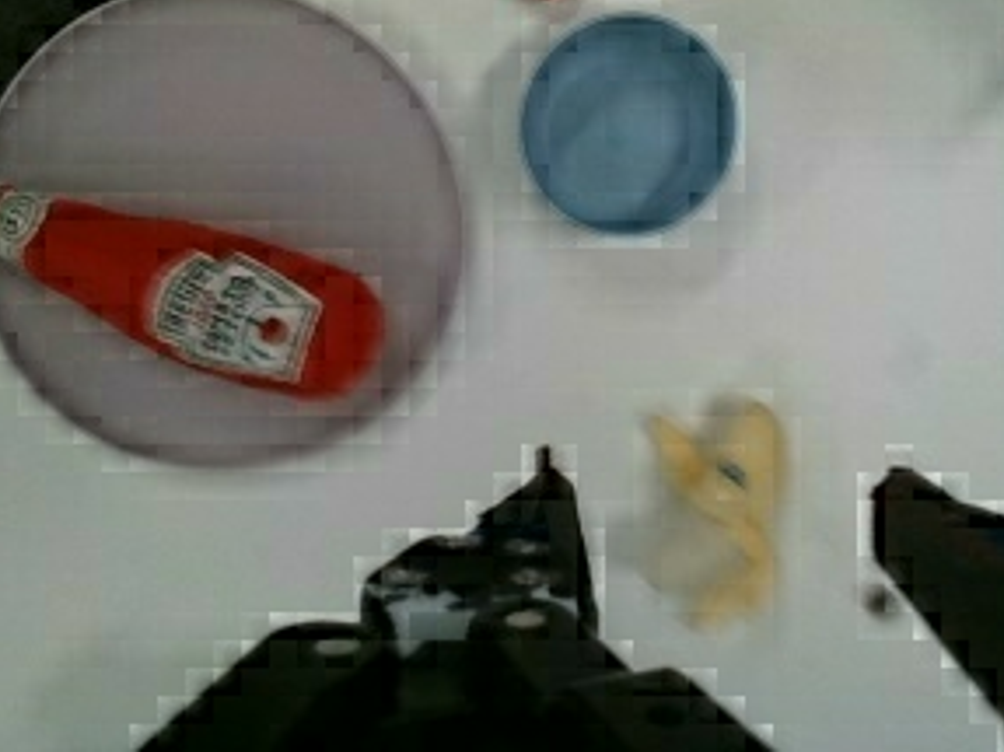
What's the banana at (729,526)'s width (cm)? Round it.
Around 7 centimetres
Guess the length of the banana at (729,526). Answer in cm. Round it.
Around 12 centimetres
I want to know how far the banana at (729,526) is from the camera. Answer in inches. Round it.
Around 22 inches
